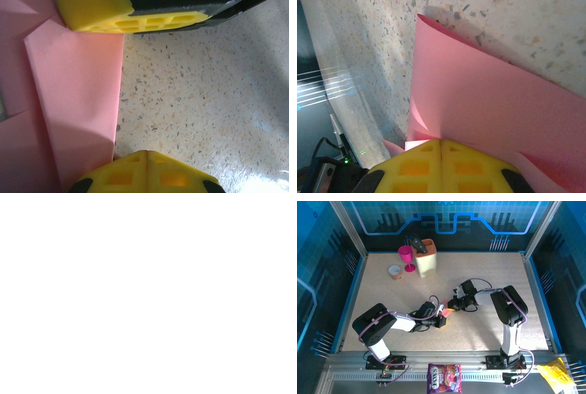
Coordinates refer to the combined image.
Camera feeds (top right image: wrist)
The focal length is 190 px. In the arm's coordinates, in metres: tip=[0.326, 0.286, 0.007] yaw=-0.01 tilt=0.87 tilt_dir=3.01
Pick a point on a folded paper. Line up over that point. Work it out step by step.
Folded paper: at (488, 95)
Where the gripper would land: (448, 145)
Error right in the picture ~ 0.025 m
Error up in the picture ~ 0.038 m
Picture right, in the arm's axes = (cos(yaw), sin(yaw)) = (cos(-0.01), sin(-0.01)) = (1.000, -0.010)
Picture up, in the arm's axes = (-sin(yaw), cos(yaw)) = (0.010, 1.000)
Move = error right * picture right + error up * picture up = 0.025 * (1.000, -0.010) + 0.038 * (0.010, 1.000) = (0.025, 0.038) m
Goal = tip + move = (0.326, 0.286) + (0.025, 0.038) = (0.351, 0.324) m
Length of the move = sqrt(0.025**2 + 0.038**2) = 0.045 m
Lined up before moving (within 0.02 m)? 0.045 >= 0.02, so no
